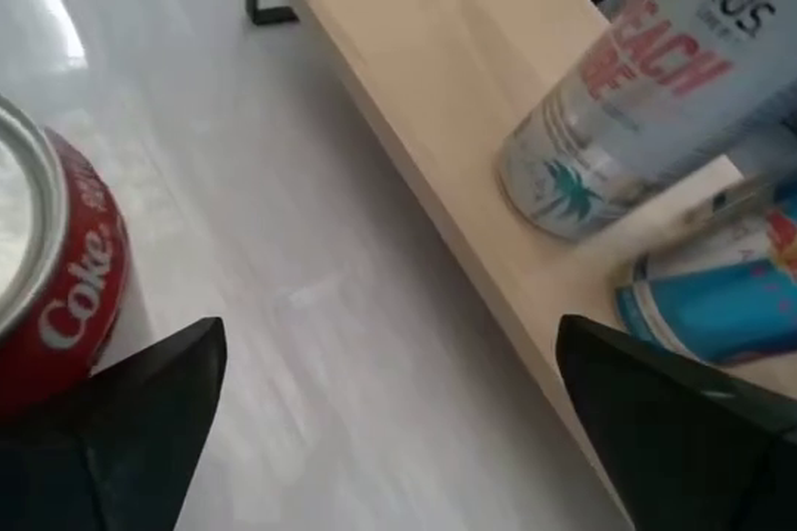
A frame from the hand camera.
Give the lateral move that would center the gripper on the pale peach-labelled can located at x=633, y=109.
A. 83mm to the right
B. 83mm to the left
-> A. 83mm to the right
State the lateral offset of the blue can located at x=728, y=288 with respect to the gripper tips.
A. 115mm to the right
B. 115mm to the left
-> A. 115mm to the right
vertical gripper-frame offset to the pale peach-labelled can located at x=633, y=109?
A. 48mm up
B. 48mm down
-> A. 48mm up
gripper pushed 70mm where it points... still short of the blue can located at x=728, y=288?
A. Yes
B. No
-> B. No
how much further forward from the fingertips to the pale peach-labelled can located at x=633, y=109
A. 16mm
B. 67mm
C. 33mm
-> B. 67mm
